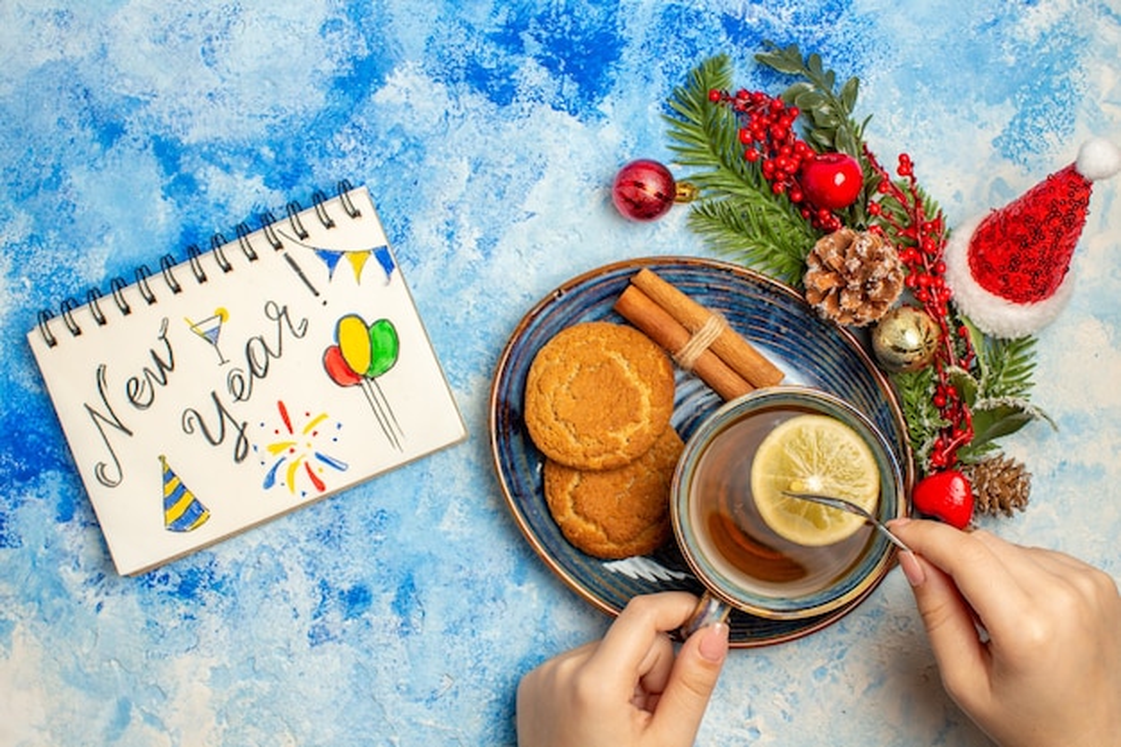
How long is the cinnamon stick at column 697, row 319 physically in centimetres?
8
What width must the gripper clear to close on the lemon slice in centimetres?
5
the depth at the cinnamon stick at column 697, row 319 in centimetres?
68
how wide would u say the blue ceramic plate is
Report lengths in centimetres.
19
Quick check: width of the spiral notepad in centimetres?
17
